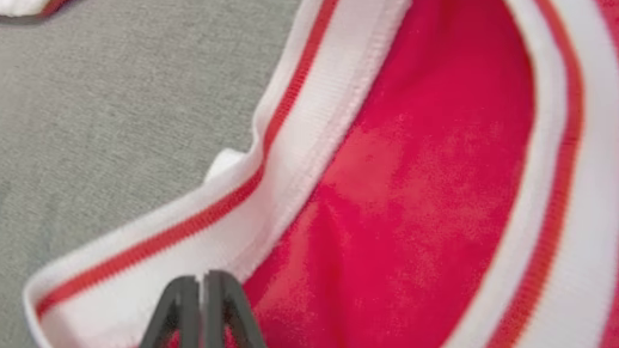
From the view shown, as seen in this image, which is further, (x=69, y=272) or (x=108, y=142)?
(x=108, y=142)

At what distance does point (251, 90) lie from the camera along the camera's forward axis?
20.7cm

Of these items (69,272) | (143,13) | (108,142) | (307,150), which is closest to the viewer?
(69,272)

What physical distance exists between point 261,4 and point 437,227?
127mm

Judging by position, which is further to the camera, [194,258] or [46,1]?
[46,1]

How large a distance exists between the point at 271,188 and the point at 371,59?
4.2cm

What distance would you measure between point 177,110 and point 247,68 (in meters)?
0.032

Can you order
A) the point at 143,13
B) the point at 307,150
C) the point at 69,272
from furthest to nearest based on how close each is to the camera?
the point at 143,13 → the point at 307,150 → the point at 69,272

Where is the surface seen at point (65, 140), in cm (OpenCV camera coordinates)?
(-11.0, -1.6, 25.3)

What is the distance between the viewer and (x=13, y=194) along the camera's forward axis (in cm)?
25.4

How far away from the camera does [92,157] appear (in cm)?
23.7

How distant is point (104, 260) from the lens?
13.2cm

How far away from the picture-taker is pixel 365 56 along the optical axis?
0.163 meters

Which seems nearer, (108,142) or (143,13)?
(108,142)

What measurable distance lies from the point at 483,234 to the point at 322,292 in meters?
0.037

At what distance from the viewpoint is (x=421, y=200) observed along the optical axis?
14.3 centimetres

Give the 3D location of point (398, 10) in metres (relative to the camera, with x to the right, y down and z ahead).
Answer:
(0.022, -0.041, 0.163)

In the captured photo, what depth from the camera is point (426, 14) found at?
0.536 ft

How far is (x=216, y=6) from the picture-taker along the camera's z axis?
242 millimetres

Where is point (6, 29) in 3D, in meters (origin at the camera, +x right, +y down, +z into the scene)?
(-0.188, -0.092, 0.349)

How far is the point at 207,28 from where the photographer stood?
0.238 meters

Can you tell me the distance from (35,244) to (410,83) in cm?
16.3

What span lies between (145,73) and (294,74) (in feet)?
0.340
